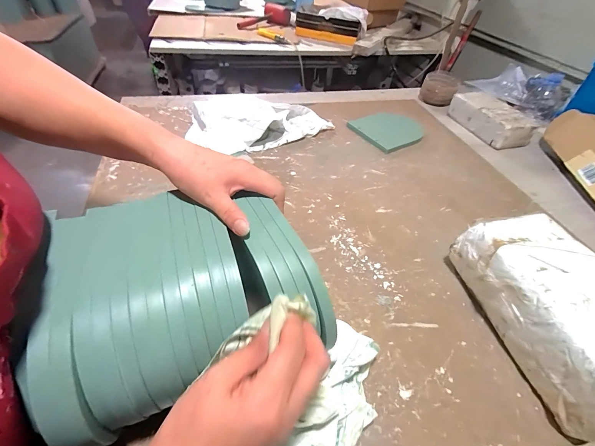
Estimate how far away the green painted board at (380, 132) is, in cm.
74.8
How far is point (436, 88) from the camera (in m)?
0.87
